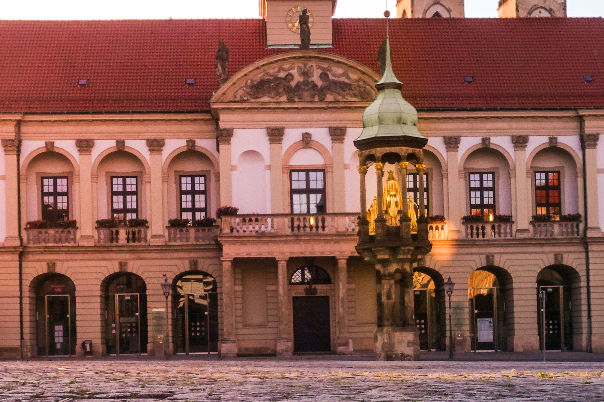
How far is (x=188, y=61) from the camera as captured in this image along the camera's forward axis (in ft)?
178

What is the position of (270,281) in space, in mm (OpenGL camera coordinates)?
(-1160, -2995, -51729)

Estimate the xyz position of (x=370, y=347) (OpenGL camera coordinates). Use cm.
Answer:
(252, -542, -5120)

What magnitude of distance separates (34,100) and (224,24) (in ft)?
29.7

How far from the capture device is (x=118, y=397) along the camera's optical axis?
604 inches

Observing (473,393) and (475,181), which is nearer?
(473,393)

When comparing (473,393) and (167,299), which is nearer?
(473,393)

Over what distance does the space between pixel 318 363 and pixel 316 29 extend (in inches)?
901

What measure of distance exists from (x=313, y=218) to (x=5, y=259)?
457 inches

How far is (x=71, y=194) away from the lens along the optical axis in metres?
52.2

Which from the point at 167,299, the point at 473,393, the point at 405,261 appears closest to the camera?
the point at 473,393

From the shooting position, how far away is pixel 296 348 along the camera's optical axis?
51.3 meters

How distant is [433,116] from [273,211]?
7.13m

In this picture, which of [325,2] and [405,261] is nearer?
[405,261]

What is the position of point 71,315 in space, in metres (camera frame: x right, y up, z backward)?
(-8.66, -4.32, -52.13)

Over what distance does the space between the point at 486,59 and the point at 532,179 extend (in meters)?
5.38

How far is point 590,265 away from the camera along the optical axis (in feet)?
173

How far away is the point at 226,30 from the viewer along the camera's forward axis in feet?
185

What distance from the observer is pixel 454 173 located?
52780mm

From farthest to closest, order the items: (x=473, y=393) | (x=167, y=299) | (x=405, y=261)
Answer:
(x=167, y=299), (x=405, y=261), (x=473, y=393)

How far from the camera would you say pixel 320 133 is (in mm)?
51864

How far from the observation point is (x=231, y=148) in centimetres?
5164

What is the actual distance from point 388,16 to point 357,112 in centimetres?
611
